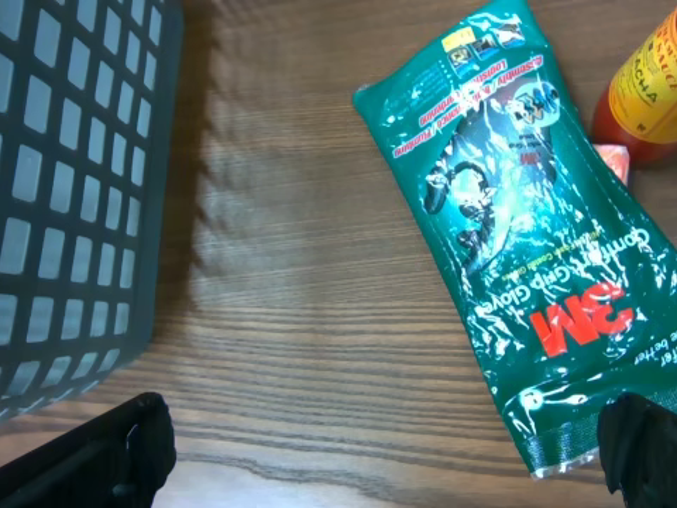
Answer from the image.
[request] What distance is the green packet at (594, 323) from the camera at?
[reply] The camera is 0.272 meters from the green packet at (594, 323).
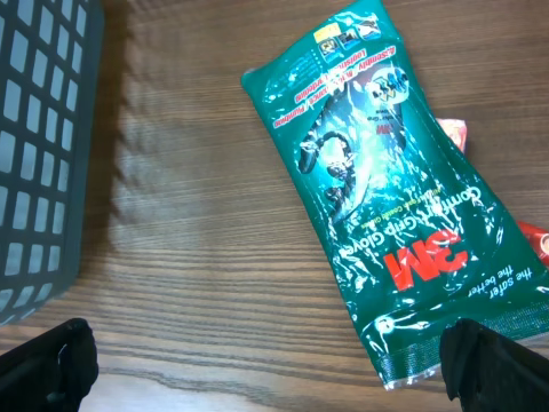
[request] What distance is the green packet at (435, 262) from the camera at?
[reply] The camera is 0.272 meters from the green packet at (435, 262).
